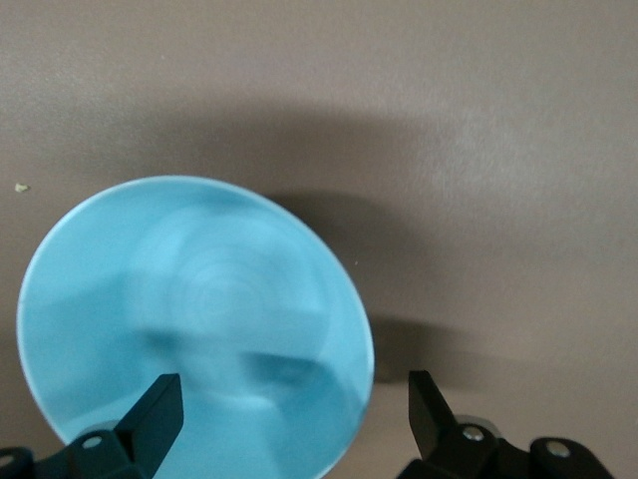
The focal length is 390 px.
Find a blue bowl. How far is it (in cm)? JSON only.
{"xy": [195, 318], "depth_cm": 17.3}
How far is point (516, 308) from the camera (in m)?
0.161
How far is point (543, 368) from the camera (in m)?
0.166
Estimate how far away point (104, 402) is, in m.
0.157
